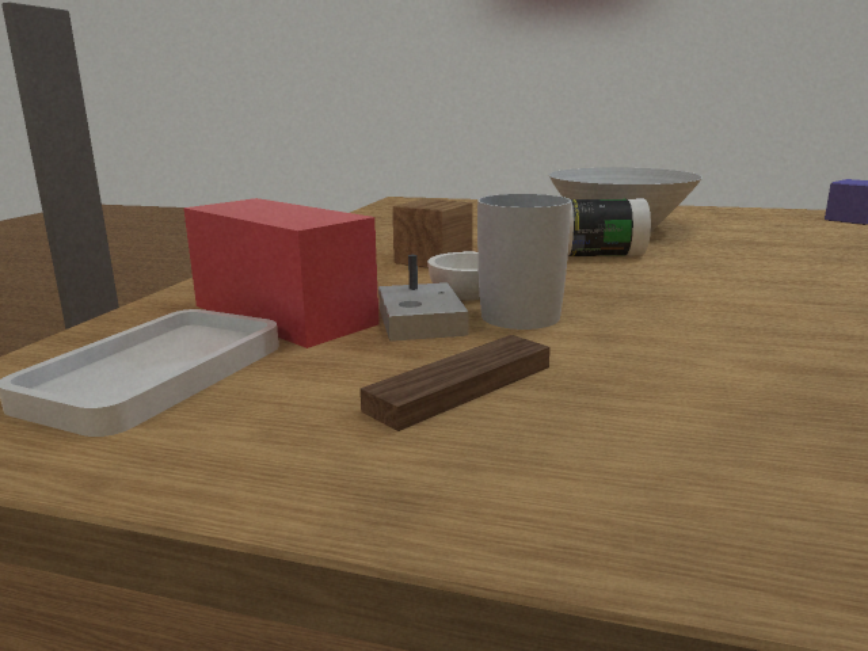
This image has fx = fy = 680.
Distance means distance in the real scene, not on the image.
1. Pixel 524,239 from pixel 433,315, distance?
7.0 cm
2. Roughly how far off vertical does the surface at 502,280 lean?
3°
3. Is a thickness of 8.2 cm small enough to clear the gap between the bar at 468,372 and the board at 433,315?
No
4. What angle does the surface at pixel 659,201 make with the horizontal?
53°
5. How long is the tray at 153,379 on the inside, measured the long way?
12.0 cm
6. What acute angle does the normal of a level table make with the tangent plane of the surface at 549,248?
1°
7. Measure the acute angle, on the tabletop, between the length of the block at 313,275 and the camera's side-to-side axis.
43°
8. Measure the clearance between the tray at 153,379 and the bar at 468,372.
8.6 cm
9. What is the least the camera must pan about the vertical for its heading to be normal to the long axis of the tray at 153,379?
66°
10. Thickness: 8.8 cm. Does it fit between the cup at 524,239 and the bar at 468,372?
No
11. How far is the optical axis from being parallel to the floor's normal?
71°
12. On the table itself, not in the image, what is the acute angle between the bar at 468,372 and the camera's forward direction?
48°
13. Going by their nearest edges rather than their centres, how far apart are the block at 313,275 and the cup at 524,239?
6.4 cm
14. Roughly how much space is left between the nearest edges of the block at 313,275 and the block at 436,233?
12.1 cm
